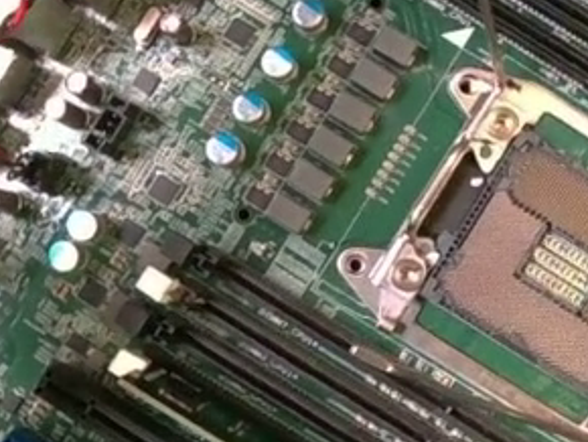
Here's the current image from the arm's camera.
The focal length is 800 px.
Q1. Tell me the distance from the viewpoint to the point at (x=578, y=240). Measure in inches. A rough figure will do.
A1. Roughly 8 inches.

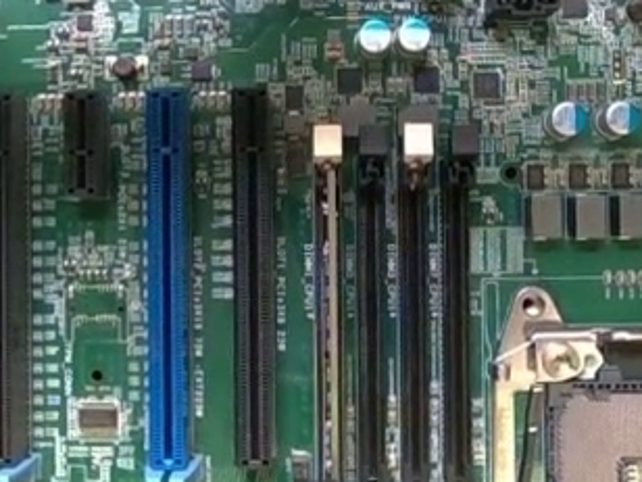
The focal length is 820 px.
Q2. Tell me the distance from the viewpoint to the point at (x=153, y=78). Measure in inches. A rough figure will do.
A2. Roughly 8 inches.

